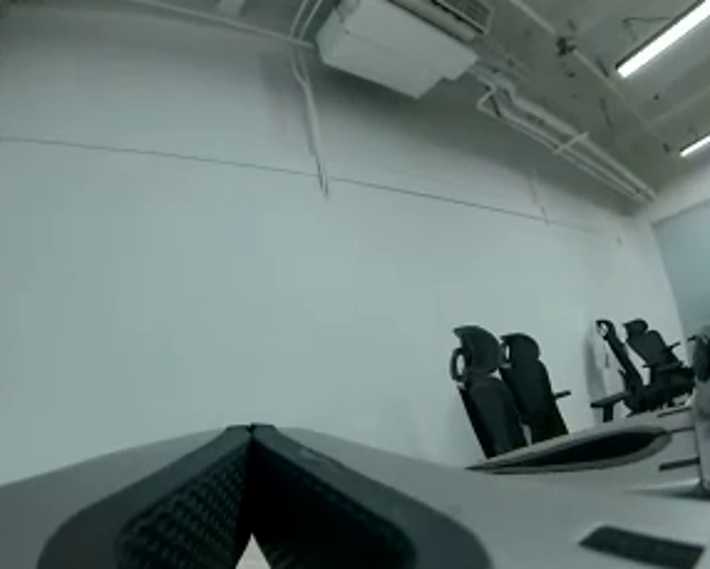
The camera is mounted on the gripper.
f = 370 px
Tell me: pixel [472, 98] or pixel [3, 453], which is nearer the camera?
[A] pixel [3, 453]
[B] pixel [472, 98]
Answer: A
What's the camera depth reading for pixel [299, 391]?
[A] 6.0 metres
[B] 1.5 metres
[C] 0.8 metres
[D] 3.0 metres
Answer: B
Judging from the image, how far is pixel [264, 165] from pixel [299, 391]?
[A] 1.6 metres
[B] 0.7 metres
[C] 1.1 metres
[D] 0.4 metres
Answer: C
